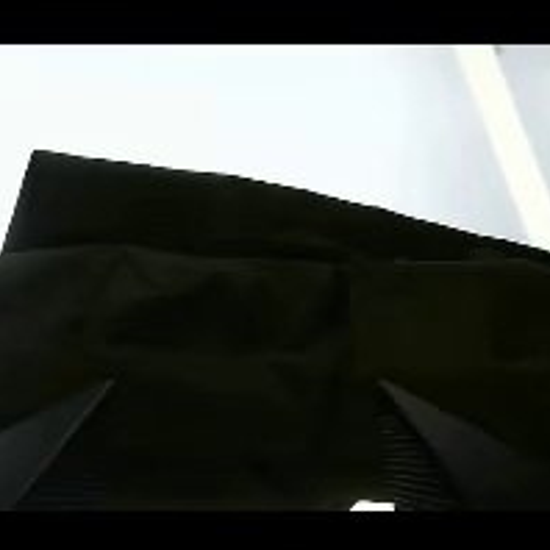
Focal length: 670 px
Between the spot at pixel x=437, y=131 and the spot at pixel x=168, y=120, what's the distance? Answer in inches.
Around 7.3 inches, point to point.
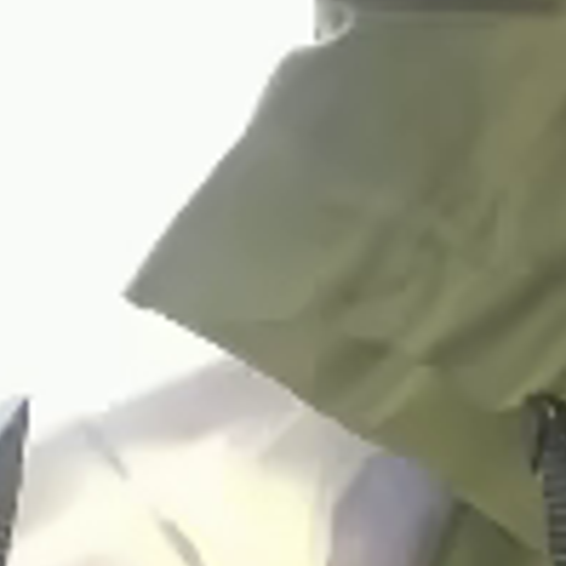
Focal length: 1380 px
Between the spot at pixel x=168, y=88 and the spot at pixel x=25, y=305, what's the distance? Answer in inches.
Around 1.3 inches, point to point.
